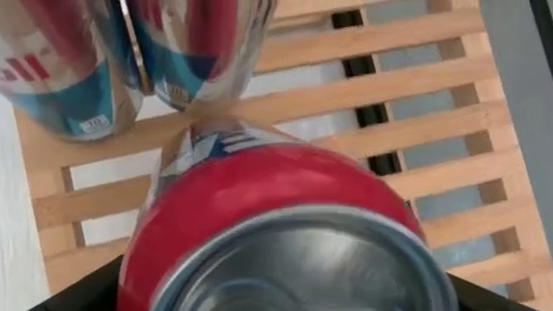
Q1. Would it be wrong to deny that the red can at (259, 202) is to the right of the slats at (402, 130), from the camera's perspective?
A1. no

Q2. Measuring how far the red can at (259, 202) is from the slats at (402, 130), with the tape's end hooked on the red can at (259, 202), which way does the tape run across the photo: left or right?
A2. right

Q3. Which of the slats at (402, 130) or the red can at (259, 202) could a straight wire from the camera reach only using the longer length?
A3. the slats

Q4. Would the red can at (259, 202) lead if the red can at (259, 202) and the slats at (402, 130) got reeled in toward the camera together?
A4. yes

